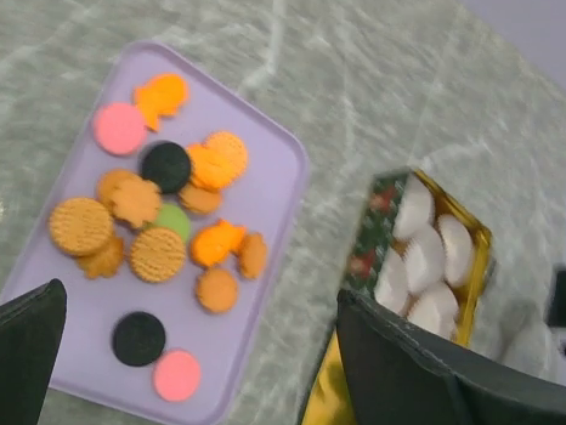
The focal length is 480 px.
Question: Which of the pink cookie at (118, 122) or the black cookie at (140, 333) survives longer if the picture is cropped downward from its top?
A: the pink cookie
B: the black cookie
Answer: B

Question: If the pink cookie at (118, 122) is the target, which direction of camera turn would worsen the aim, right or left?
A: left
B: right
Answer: B

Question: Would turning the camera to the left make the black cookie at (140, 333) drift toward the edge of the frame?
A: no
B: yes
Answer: A

